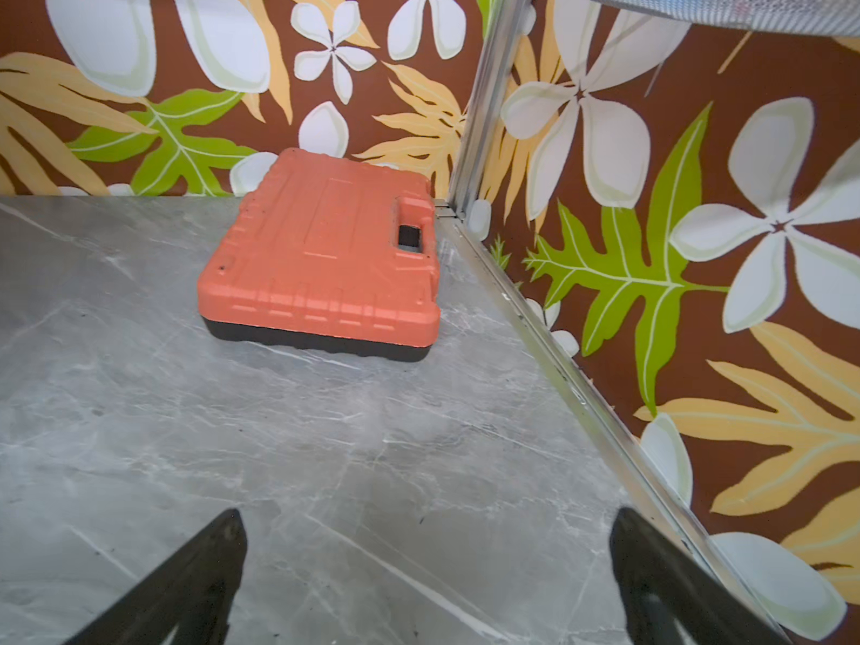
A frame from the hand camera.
Laterally, the orange-red tool case at 321,262 lies away from the gripper tips by 3in to the left.
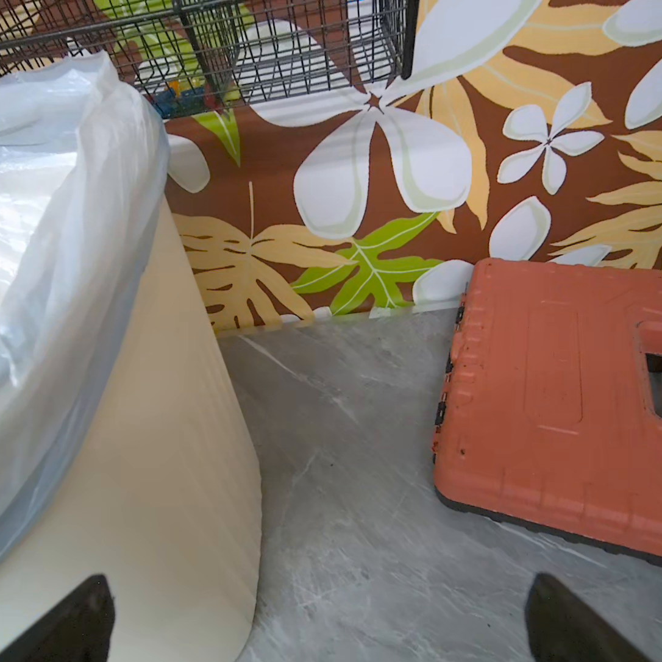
Laterally, the case at 573,405 lies away from the gripper tips by 8in to the right.
